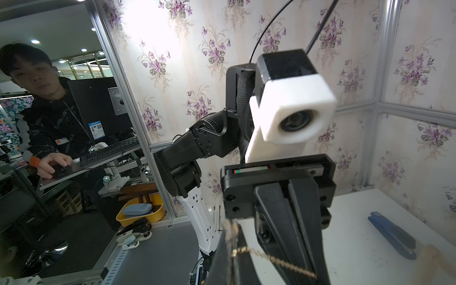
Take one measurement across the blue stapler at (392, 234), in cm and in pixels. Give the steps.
Real size ≈ 5.9 cm
Endpoints: (387, 240), (401, 228)
Size in pixels = sqrt((401 - 387)^2 + (240 - 228)^2) = 18 px
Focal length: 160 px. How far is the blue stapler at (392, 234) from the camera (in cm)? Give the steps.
Distance from the camera = focal length * real size / size in pixels = 160 * 5.9 / 18 = 52.4 cm
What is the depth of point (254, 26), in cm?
59.7
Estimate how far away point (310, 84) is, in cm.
8.4
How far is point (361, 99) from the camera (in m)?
0.707
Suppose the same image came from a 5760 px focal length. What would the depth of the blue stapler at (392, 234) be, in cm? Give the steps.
Distance from the camera = focal length * real size / size in pixels = 5760 * 5.9 / 18 = 1888.0 cm
